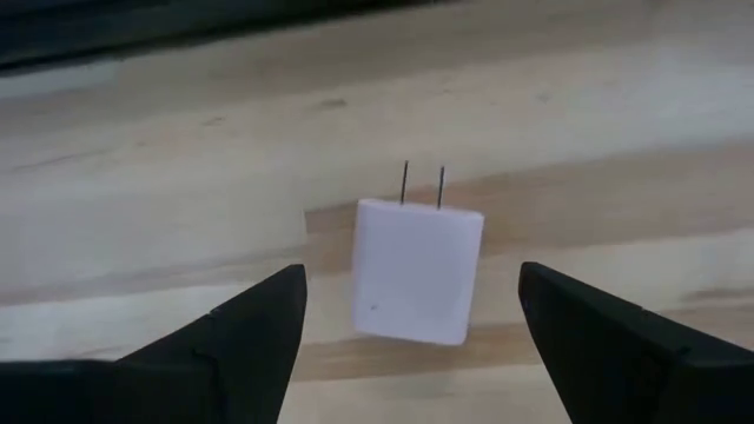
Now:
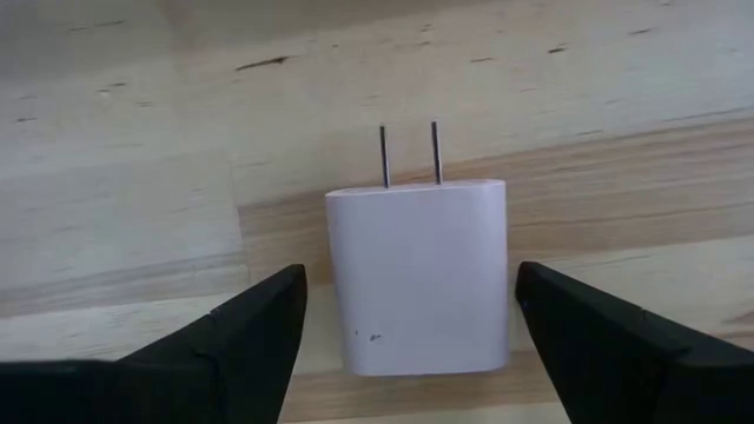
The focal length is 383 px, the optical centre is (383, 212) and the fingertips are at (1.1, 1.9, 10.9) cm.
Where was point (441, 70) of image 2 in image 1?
[453, 114]
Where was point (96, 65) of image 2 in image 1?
[201, 104]
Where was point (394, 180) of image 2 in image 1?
[413, 195]
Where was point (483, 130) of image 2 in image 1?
[483, 157]
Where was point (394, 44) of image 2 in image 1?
[423, 92]
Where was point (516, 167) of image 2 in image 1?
[508, 184]
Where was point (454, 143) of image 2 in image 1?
[461, 166]
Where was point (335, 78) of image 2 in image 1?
[378, 118]
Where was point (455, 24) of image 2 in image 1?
[466, 79]
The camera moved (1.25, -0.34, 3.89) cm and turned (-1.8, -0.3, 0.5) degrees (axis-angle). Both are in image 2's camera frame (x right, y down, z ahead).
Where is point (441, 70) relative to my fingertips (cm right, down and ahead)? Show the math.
Same point in image 1: (453, 114)
Lens distortion: small
Without the rotation = (453, 114) rotated by (1.8, 0.3, -0.5) degrees = (455, 100)
Parallax in y = 100 − 70 = 30 px
Pixels from centre = 100 − 212 = -112 px
Depth = (focal length × move down − pixels from centre × move ahead) ÷ parallax = (383 × (-0.34) − (-112) × 3.89) ÷ 30 = (-130.22 − (-435.68)) ÷ 30 = 305.46 ÷ 30 = 10.2 cm
Right of the camera = (x − centre x) × depth ÷ focal length = (441 − 383) × 10.2 ÷ 383 = 1.5 cm
Down from the camera = (y − centre y) × depth ÷ focal length = (70 − 212) × 10.2 ÷ 383 = -3.8 cm
Offset = (right, down, depth) − fingertips = (1.5, -3.8, 10.2) − (1.1, 1.9, 10.9) = (0.4, -5.7, -0.7) cm
Between the fingers? no
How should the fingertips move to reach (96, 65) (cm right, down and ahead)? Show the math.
Same point in image 1: (201, 104)
Lens distortion: small
Without the rotation = (201, 104) rotated by (1.8, 0.3, -0.5) degrees = (201, 93)
Parallax in x = 201 − 96 = 105 px
Pixels from centre = 201 − 383 = -182 px
Depth = (focal length × move right − pixels from centre × move ahead) ÷ parallax = (383 × 1.25 − (-182) × 3.89) ÷ 105 = (478.75 − (-707.98)) ÷ 105 = 1186.73 ÷ 105 = 11.3 cm
Right of the camera = (x − centre x) × depth ÷ focal length = (96 − 383) × 11.3 ÷ 383 = -8.5 cm
Down from the camera = (y − centre y) × depth ÷ focal length = (65 − 212) × 11.3 ÷ 383 = -4.3 cm
Offset = (right, down, depth) − fingertips = (-8.5, -4.3, 11.3) − (1.1, 1.9, 10.9) = (-9.6, -6.2, 0.4) cm
Between the fingers? no
